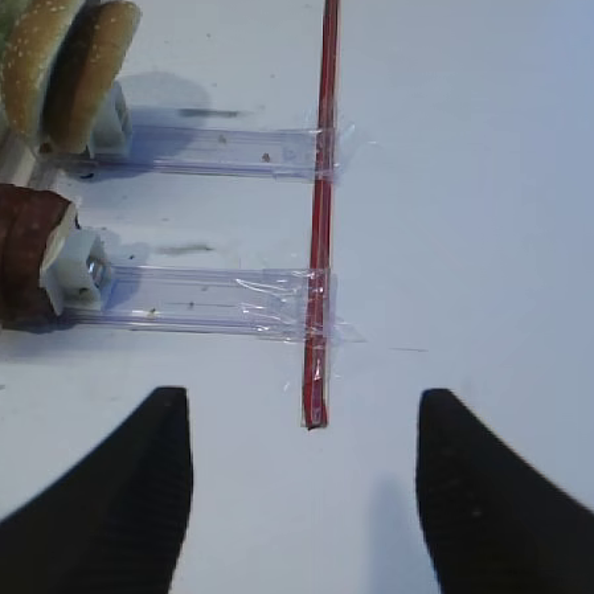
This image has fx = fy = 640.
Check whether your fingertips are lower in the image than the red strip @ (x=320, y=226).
Yes

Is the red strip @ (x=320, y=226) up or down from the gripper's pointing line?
Down

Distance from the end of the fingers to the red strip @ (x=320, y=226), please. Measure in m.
Approx. 0.253 m

